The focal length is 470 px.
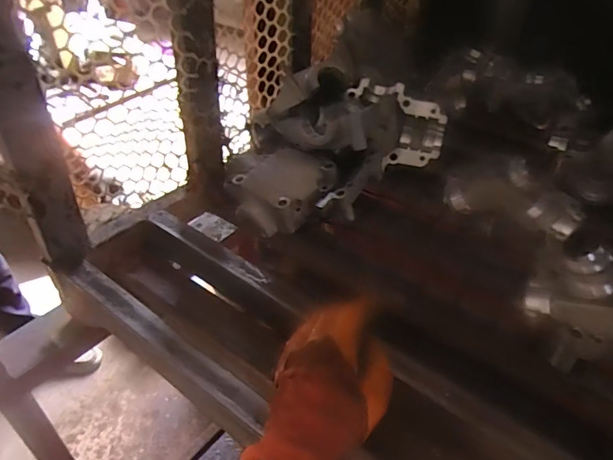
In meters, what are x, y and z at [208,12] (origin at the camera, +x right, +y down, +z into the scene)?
(-0.113, -0.253, 0.542)

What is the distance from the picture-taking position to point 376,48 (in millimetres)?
736

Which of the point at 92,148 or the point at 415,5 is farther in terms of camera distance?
the point at 415,5

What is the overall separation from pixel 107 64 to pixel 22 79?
0.11 m

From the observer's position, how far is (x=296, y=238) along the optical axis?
57.9cm

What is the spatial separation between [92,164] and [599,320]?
0.58 meters

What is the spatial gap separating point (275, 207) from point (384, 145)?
0.19m

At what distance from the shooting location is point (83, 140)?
1.692 feet

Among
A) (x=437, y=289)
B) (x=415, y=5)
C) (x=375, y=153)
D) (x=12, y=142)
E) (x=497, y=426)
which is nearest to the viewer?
(x=497, y=426)

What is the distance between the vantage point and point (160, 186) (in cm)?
65.3

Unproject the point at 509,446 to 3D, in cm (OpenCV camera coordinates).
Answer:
(16.6, 17.7, 38.3)

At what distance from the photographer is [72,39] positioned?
18.45 inches

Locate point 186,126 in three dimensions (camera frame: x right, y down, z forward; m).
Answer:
(-0.159, -0.137, 0.615)

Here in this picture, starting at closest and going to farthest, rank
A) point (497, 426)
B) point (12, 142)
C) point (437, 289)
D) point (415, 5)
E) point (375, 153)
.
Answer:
point (497, 426), point (12, 142), point (437, 289), point (375, 153), point (415, 5)

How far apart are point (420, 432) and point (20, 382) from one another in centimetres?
52.4

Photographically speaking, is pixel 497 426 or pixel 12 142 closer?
pixel 497 426

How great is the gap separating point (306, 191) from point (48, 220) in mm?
285

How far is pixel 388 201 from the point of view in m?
0.64

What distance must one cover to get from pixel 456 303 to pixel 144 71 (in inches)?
17.96

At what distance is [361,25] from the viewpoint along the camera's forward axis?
2.413 feet

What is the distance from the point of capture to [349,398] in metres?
0.34

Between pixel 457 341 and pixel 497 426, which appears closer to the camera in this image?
pixel 497 426

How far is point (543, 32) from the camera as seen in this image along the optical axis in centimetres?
83.8
